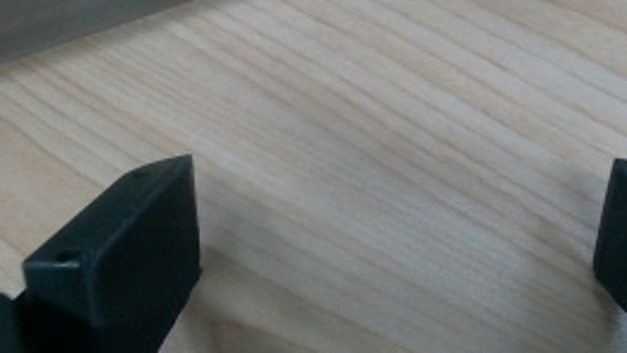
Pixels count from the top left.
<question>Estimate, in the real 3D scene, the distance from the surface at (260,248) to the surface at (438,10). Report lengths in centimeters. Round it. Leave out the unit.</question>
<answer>8</answer>
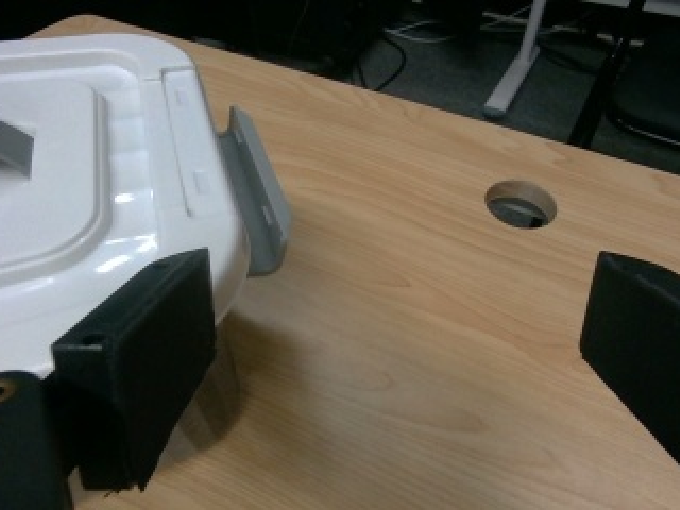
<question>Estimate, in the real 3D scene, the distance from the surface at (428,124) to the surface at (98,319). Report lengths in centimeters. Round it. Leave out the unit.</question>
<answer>36</answer>
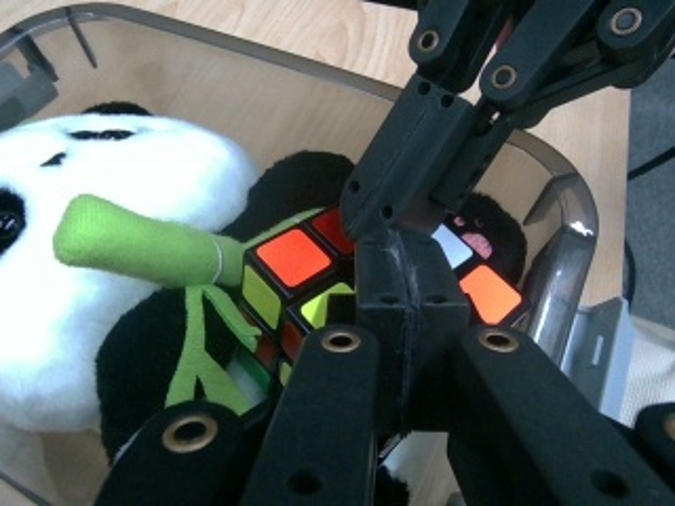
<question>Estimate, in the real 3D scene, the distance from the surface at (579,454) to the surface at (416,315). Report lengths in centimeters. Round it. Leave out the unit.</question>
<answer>3</answer>
